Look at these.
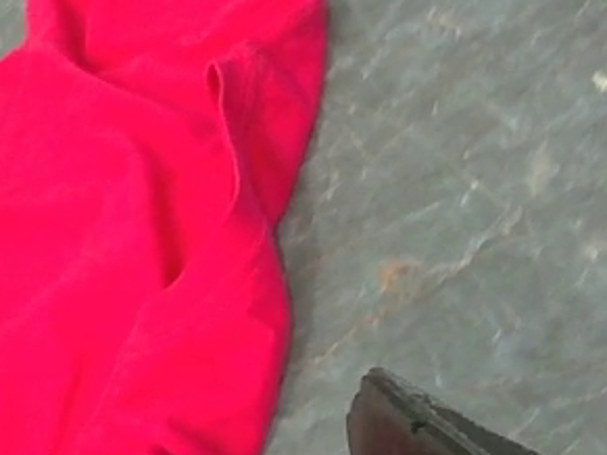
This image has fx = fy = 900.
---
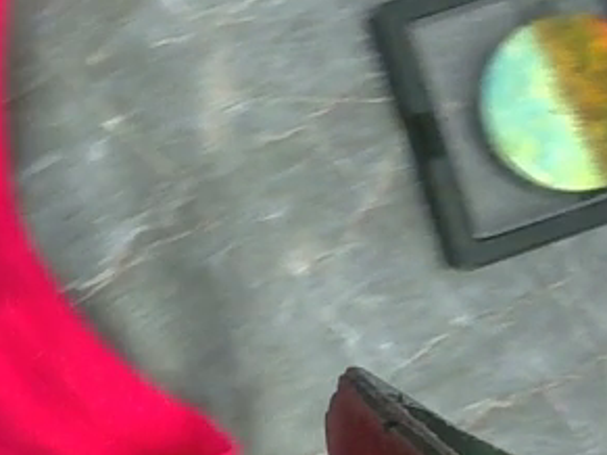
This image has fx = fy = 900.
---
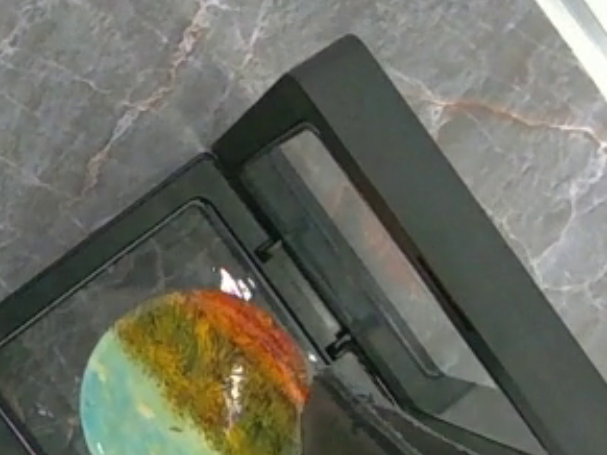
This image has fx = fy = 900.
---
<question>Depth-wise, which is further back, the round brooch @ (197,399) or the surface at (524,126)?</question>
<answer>The surface at (524,126).</answer>
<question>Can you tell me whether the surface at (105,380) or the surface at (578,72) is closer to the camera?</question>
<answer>The surface at (105,380).</answer>
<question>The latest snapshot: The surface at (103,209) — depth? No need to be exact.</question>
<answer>Around 18 cm.</answer>
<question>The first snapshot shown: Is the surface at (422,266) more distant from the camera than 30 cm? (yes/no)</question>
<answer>Yes.</answer>
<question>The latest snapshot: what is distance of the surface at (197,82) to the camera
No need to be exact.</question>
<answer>Around 19 cm.</answer>
